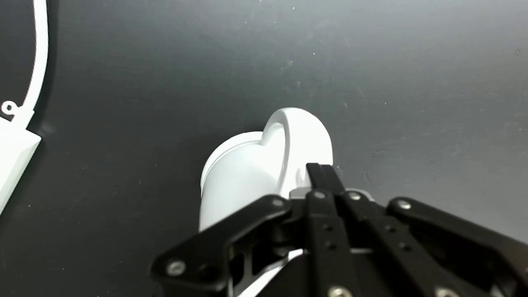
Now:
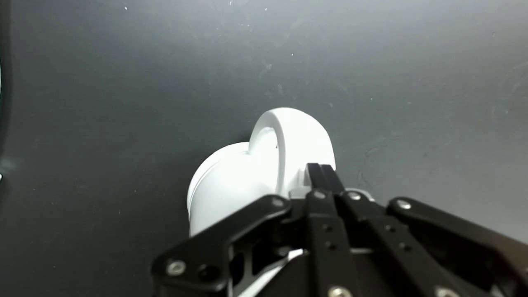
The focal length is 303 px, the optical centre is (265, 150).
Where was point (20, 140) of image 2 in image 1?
[59, 109]
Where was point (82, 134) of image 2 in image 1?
[113, 108]
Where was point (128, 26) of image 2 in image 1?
[163, 13]
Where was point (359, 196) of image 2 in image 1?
on the gripper
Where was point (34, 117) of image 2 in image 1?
[73, 89]
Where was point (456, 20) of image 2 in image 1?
[481, 34]
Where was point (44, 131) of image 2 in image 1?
[80, 103]
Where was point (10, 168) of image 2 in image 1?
[48, 132]
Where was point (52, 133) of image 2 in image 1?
[87, 105]
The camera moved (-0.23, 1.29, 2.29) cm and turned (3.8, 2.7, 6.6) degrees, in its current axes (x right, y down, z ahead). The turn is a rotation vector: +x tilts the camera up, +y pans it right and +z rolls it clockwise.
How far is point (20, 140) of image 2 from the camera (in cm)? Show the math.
In image 1: (59, 109)
Lens distortion: small
Without the rotation = (59, 109) rotated by (-3.8, -2.7, -6.6) degrees = (36, 154)
Shift in x = 36 - 20 = 16 px
Pixels from centre = 36 - 265 = -229 px
Depth = (focal length * move right - pixels from centre * move ahead) / shift = (303 * (-0.23) - (-229) * 2.29) / 16 = (-69.69 - (-524.41)) / 16 = 454.72 / 16 = 28.4 cm
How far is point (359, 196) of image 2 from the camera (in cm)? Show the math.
In image 1: it moves with the camera, so can't triangulate
Depth by eye: about 12.8 cm
